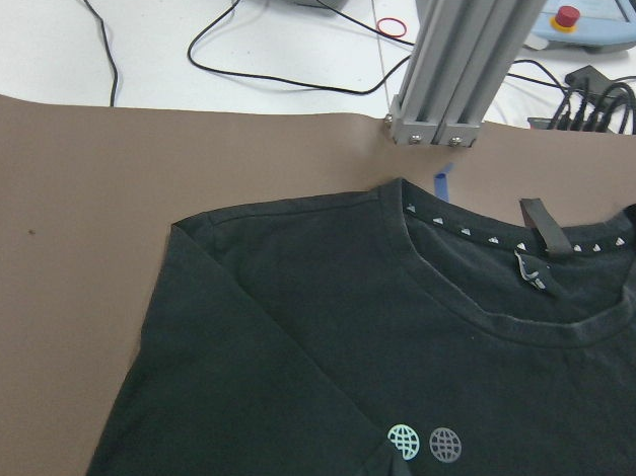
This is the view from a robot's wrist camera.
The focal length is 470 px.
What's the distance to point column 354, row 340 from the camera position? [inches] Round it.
around 11 inches

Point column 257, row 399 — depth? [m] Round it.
around 0.26 metres

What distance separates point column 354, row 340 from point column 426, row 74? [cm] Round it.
around 18 centimetres

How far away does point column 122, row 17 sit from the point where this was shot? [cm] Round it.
around 59 centimetres

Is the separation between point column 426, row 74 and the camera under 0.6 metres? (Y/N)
Y

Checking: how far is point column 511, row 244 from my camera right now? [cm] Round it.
around 33 centimetres

